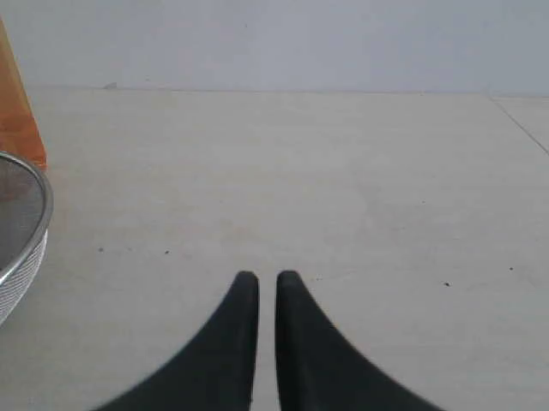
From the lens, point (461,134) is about 55.5 cm away.
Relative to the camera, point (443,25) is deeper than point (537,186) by 14.9 cm.
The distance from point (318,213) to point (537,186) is 24.5 cm.
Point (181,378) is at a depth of 6.9 cm.
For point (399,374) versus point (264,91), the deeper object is point (264,91).
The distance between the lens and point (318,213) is 41.1 cm.
